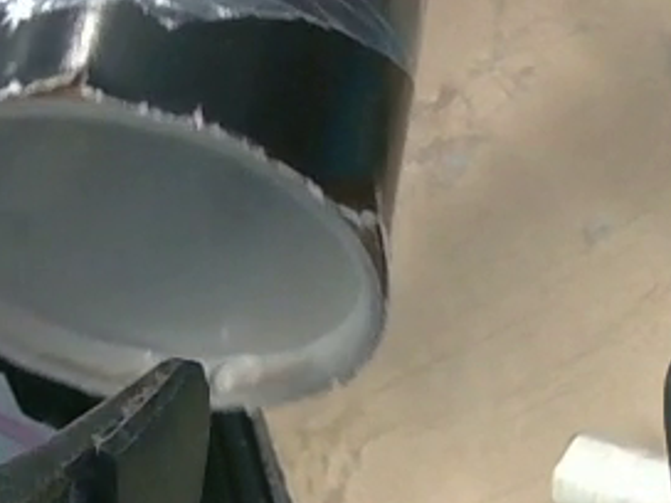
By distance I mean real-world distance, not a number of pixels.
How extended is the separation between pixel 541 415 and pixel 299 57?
0.308m

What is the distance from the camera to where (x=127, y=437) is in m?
0.114

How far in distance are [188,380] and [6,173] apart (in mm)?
36

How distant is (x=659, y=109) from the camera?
464 mm

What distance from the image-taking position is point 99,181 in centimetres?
14.6

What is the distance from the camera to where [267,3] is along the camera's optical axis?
0.134 metres

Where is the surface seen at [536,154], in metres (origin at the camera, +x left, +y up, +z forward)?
(-0.096, 0.046, 0.502)

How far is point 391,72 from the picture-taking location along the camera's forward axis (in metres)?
0.144

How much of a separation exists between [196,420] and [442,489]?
30.1 centimetres

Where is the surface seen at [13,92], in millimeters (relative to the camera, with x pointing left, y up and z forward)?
(35, 17, 122)

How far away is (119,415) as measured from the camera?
0.400ft

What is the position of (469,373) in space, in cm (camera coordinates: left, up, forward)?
(-5.8, -5.2, 45.3)

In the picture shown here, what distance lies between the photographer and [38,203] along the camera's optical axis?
0.149 meters

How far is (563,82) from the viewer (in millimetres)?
517

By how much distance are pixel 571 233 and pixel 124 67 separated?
35.8 cm

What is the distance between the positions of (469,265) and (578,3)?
0.158m

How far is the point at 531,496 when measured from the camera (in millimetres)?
397

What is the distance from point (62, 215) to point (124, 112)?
3.5 centimetres
